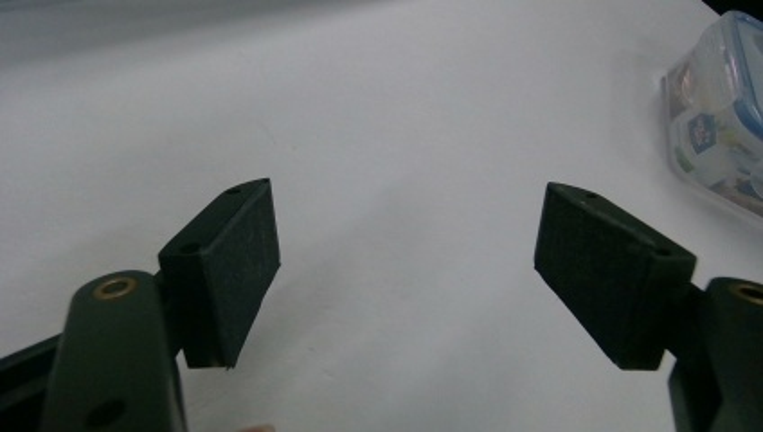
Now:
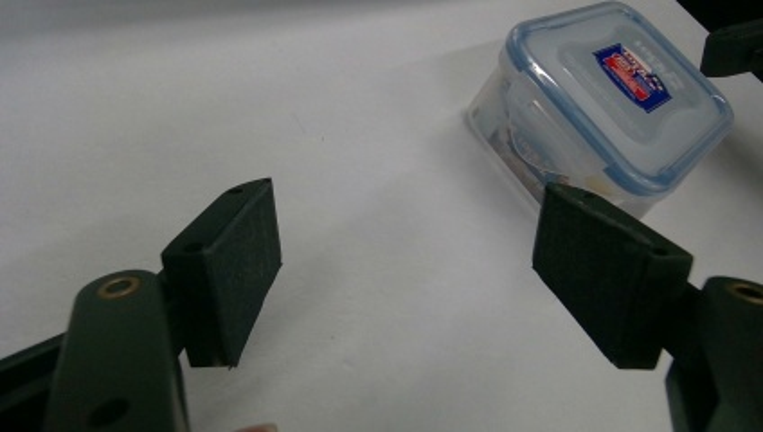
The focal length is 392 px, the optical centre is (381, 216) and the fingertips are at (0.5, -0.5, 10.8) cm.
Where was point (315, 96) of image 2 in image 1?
[289, 105]
